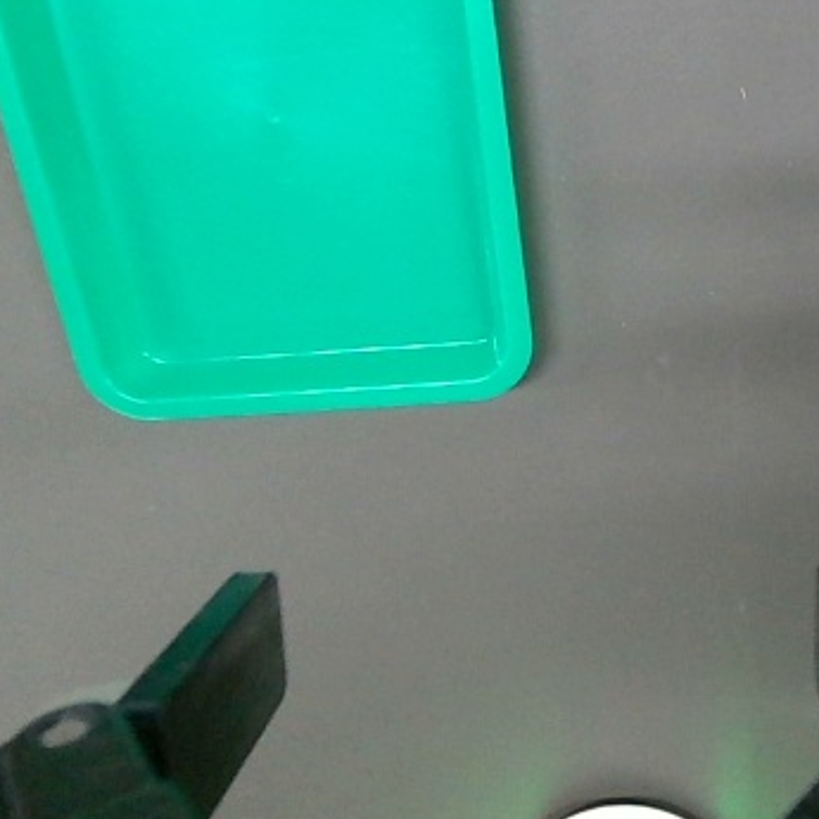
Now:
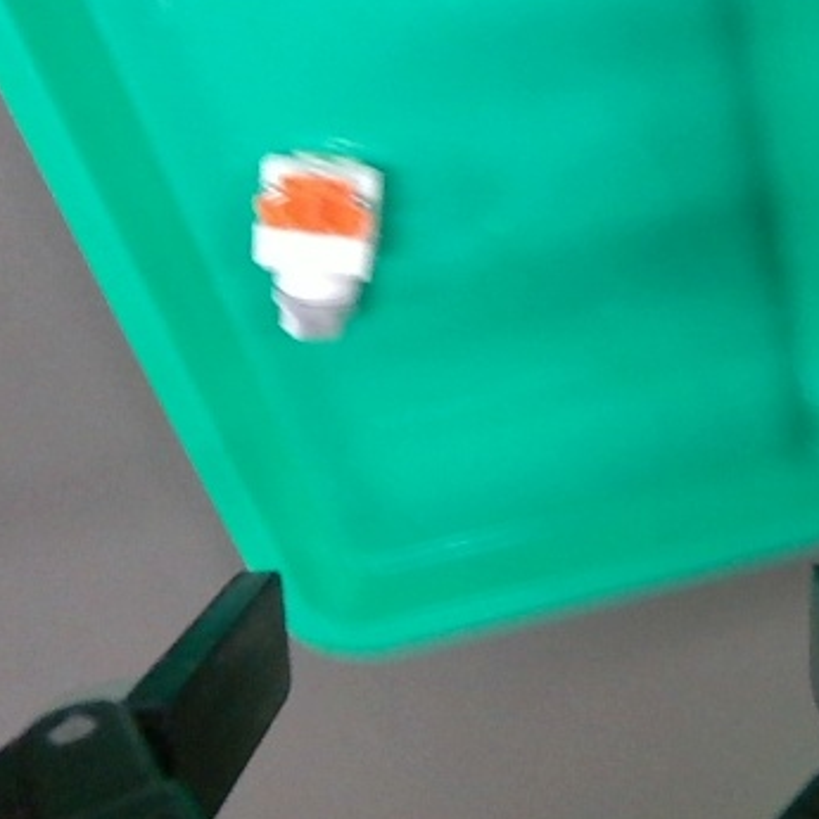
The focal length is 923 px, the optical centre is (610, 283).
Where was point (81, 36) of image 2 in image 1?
out of view
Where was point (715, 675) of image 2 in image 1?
[417, 515]
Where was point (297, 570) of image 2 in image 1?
[105, 345]
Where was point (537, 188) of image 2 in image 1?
[306, 100]
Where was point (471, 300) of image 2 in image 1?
[255, 172]
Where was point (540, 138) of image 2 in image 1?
[310, 65]
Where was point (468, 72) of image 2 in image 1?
[266, 12]
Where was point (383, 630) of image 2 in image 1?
[158, 403]
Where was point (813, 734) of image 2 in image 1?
[493, 588]
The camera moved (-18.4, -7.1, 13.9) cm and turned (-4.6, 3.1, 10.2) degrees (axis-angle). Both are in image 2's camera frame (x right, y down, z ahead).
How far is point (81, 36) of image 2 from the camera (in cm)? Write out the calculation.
In image 1: out of view, so can't triangulate
Depth ≈ 30.3 cm
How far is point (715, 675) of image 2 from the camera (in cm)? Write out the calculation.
In image 1: (417, 515)
Lens distortion: small
Corrected for the turn = (417, 515) rotated by (4.6, -3.1, -10.2) degrees = (406, 475)
Parallax in x = 406 − 715 = -309 px
Pixels from centre = 406 − 610 = -204 px
Depth = (focal length × move right − pixels from centre × move ahead) / parallax = (923 × (-18.4) − (-204) × 13.9) / (-309) = (-16983.2 − (-2835.6)) / (-309) = -14147.6 / (-309) = 45.8 cm
